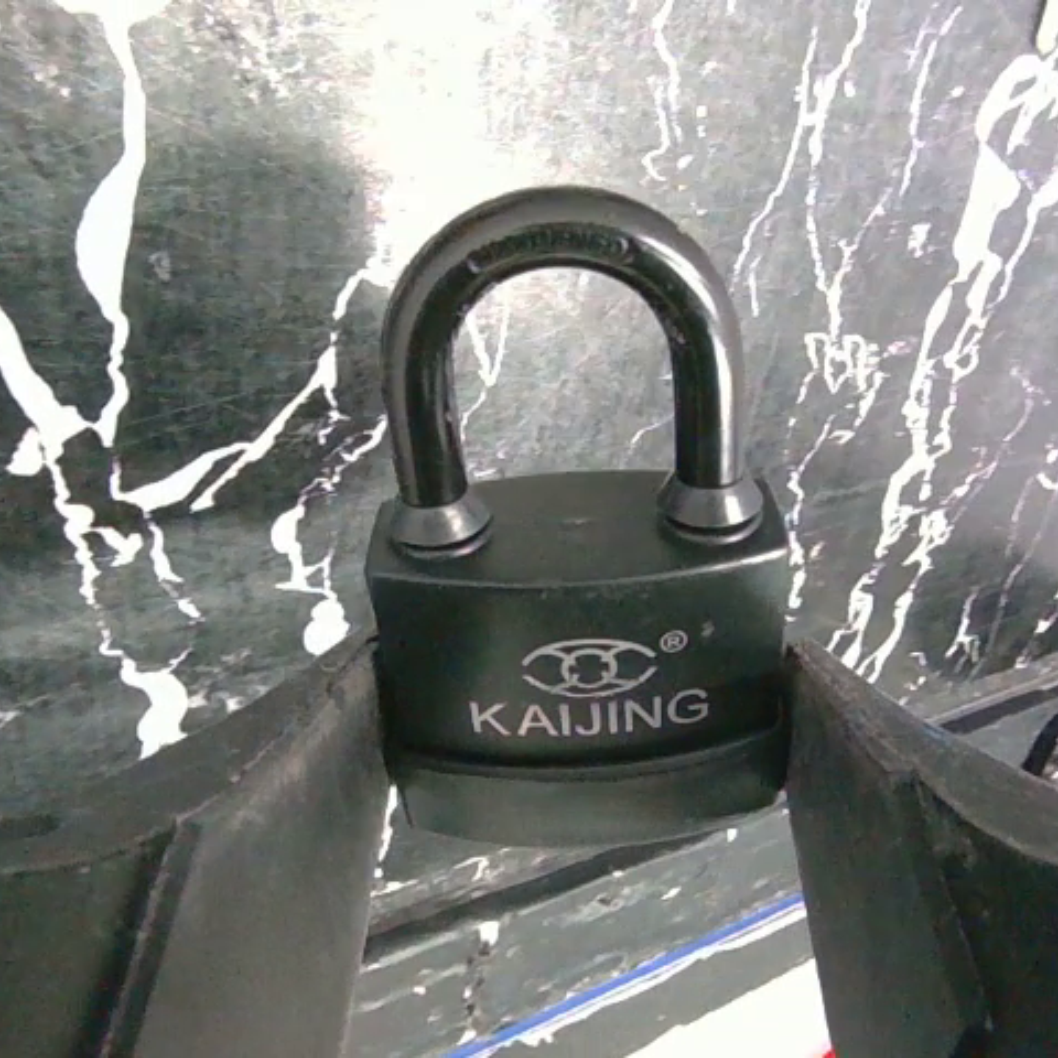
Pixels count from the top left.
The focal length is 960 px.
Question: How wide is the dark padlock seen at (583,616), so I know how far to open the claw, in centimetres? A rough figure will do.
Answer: Roughly 5 cm.

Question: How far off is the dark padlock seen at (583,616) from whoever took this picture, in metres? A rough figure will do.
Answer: About 0.12 m from the camera.

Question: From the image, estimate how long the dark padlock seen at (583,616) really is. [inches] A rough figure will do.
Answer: close to 3 in

